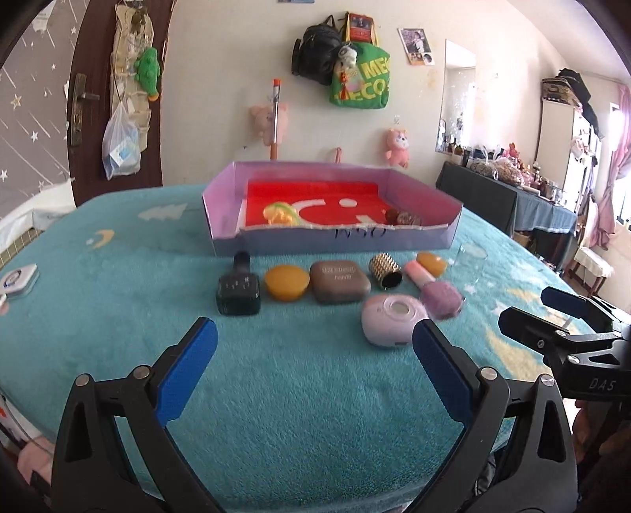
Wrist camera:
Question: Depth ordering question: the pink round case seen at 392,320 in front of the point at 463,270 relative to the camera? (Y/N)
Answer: Y

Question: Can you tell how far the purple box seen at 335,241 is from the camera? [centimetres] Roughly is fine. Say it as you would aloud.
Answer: twenty-six centimetres

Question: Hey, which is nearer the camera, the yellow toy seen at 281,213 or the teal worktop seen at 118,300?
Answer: the teal worktop

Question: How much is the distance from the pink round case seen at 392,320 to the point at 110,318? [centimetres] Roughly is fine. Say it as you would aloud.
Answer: twenty-three centimetres

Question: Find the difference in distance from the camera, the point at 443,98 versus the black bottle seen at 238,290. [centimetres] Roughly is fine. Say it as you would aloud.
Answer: one hundred four centimetres

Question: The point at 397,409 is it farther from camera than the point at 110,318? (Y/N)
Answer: N

